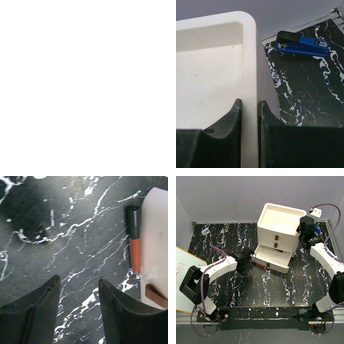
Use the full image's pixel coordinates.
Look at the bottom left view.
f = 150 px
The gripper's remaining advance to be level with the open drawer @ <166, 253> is 2.9 cm.
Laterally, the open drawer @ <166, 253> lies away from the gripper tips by 9.5 cm right.
